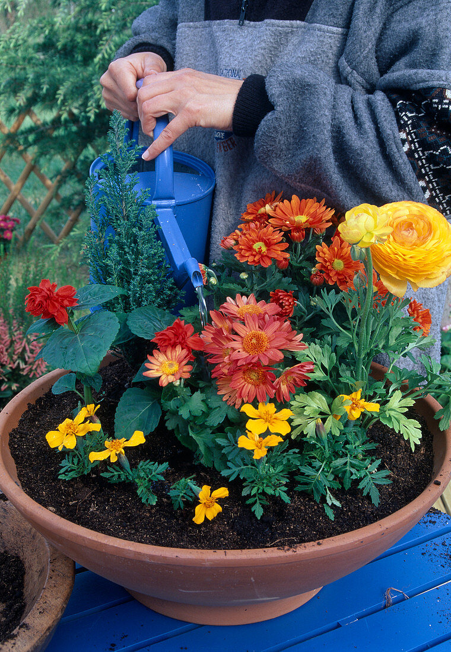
[request] How far away does the flower stem seen at [365, 315] sit from the point where this was shot (centimeters)? Digits only.
[reply] 69.5
[request] is the black sleeve cuff seen at [250, 106] closer than 50 centimetres to the camera
Return a boolean.
[reply] false
[request] What's the camera depth reading for the pot base seen at [224, 611] (centimeters)? Digits only.
[reply] 74.8
[request] Distance of pixel [165, 12] from the lens (centimeters)? Digits only.
[reply] 114.6
[request] Could you estimate how far pixel [266, 344] is from the camera (centimeters)? Digits only.
[reply] 66.6
[request] I need the actual distance from the black sleeve cuff seen at [250, 106] to the flower stem seen at [365, 315], not the on-screen one. Report lengths in centimeters. Digits only.
[reply] 35.5
